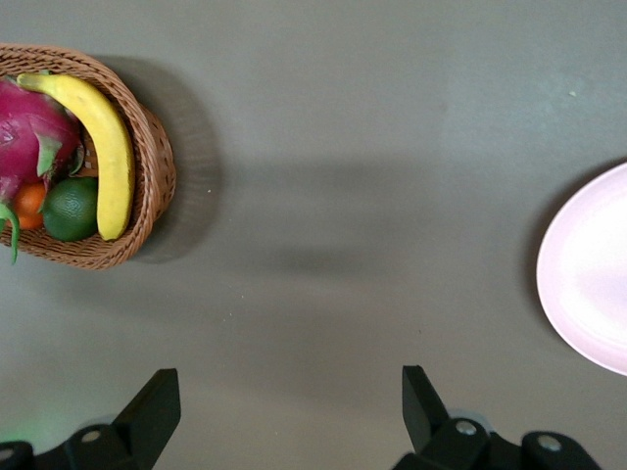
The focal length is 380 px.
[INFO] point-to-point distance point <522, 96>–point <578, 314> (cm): 20
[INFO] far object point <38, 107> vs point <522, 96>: point <38, 107>
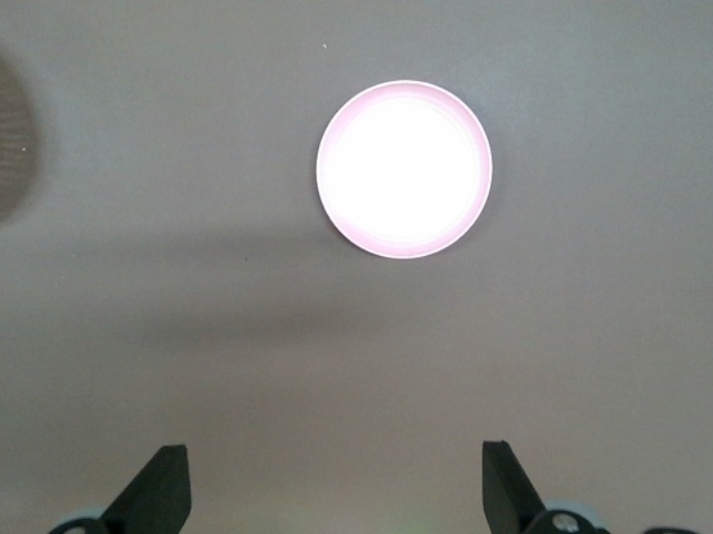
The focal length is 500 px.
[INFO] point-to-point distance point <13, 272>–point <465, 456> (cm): 62
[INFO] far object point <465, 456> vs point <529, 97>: point <465, 456>
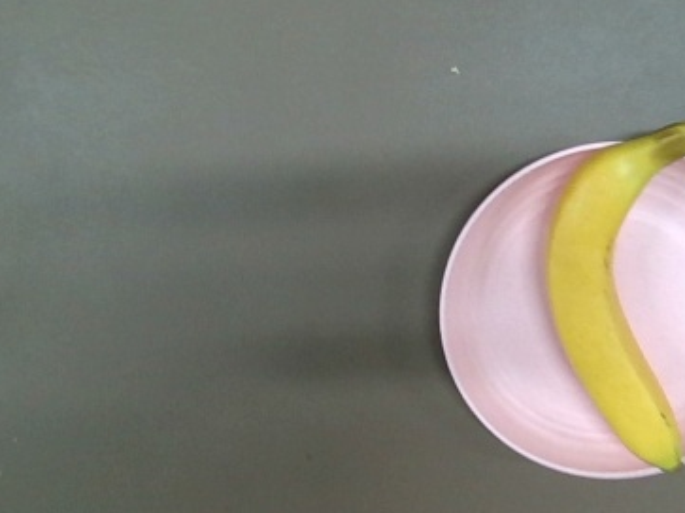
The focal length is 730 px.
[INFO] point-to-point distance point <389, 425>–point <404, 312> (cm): 8
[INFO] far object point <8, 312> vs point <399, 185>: point <8, 312>
